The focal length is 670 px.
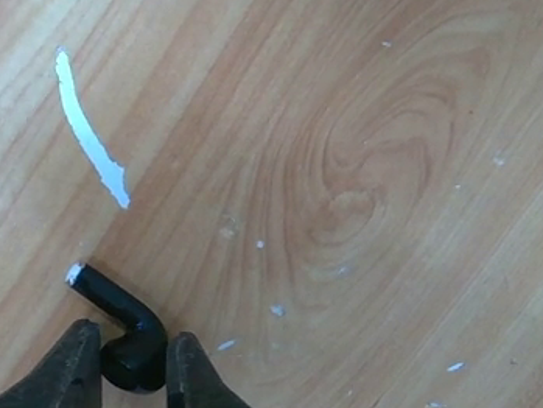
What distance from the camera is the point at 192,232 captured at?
0.144 m

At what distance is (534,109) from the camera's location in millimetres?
151

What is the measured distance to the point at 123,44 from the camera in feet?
0.436

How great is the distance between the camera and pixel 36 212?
0.137 m

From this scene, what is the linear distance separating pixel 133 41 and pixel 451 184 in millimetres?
74

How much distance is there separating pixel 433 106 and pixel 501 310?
5.1cm

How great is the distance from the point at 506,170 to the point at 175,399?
0.091m

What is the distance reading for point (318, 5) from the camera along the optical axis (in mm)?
138

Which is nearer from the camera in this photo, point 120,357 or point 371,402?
point 120,357

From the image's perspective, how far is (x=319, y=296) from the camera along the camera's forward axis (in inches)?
6.02

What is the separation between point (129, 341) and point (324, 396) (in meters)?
0.049

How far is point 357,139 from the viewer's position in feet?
0.479

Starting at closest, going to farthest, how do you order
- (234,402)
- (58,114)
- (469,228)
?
(234,402) < (58,114) < (469,228)

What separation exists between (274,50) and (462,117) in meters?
0.042

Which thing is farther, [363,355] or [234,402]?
[363,355]

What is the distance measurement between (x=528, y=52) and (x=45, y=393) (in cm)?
11.6

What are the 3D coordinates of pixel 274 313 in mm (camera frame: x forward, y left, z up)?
(152, 0, -25)

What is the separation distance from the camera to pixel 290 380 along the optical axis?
0.157 metres

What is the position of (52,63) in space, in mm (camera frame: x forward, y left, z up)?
(131, 44, 28)

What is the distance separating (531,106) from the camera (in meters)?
0.151

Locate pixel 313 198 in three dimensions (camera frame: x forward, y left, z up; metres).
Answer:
(0.147, -0.008, 0.001)

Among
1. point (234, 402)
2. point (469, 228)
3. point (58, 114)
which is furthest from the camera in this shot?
point (469, 228)

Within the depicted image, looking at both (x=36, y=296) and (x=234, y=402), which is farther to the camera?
(x=36, y=296)
